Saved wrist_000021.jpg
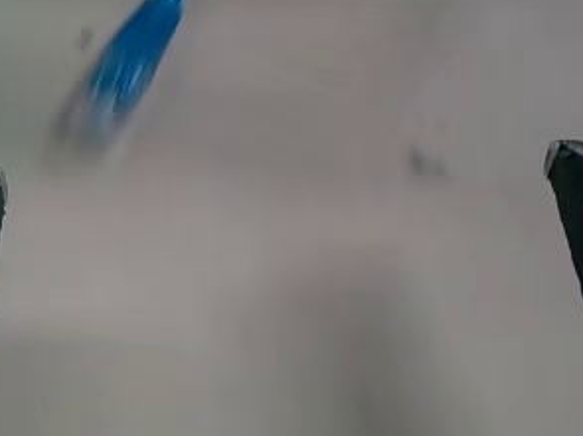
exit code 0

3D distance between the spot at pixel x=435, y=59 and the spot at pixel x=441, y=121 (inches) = 0.6
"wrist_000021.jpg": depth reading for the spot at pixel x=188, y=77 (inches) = 6.0
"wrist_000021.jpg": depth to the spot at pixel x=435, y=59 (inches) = 6.2
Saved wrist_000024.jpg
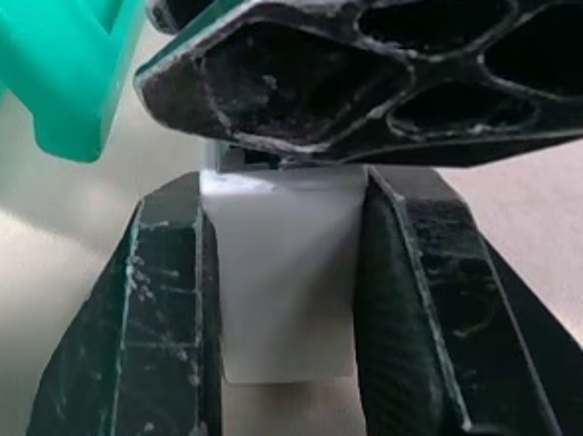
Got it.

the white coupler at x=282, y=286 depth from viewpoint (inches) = 3.5
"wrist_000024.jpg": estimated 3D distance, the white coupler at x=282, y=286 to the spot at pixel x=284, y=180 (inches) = 0.5
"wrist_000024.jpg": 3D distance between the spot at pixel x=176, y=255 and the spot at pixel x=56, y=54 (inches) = 1.0
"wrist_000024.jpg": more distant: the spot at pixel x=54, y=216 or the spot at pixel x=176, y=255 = spot at pixel x=54, y=216
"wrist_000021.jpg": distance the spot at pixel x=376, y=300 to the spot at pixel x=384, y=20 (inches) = 2.7
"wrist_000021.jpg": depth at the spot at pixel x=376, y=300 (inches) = 4.8
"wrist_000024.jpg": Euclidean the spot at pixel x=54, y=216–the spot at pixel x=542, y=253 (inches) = 2.8
